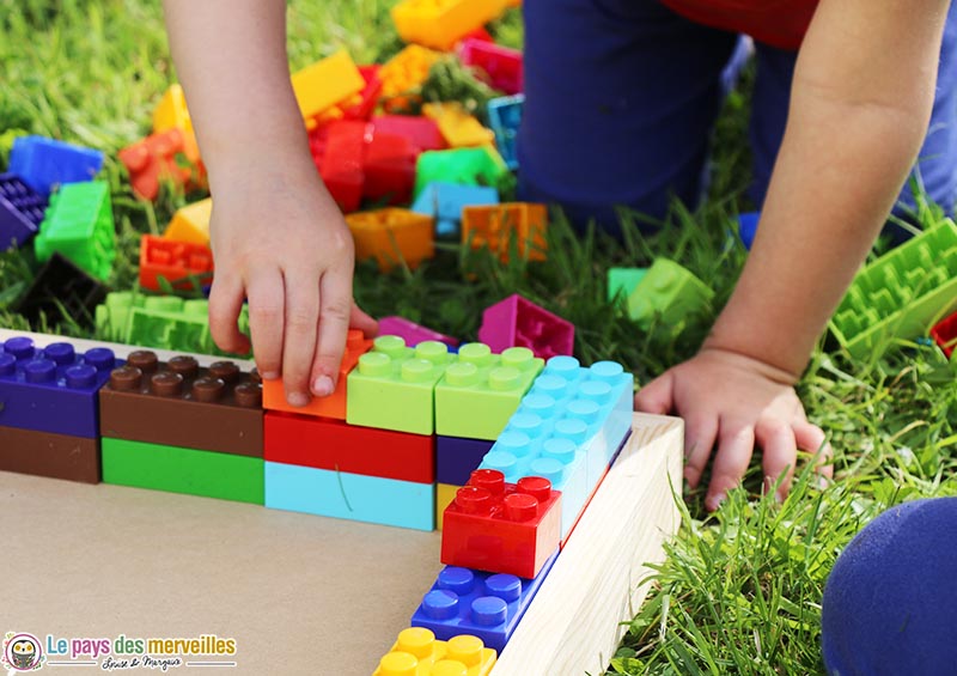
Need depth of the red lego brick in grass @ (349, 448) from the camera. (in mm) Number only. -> 712
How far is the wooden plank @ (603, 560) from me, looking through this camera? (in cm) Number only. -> 64.5
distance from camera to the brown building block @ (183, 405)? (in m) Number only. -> 0.720
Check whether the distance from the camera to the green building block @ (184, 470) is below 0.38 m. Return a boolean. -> false
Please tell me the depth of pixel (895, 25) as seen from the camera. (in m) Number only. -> 0.716
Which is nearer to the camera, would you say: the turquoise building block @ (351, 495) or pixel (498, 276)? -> turquoise building block @ (351, 495)
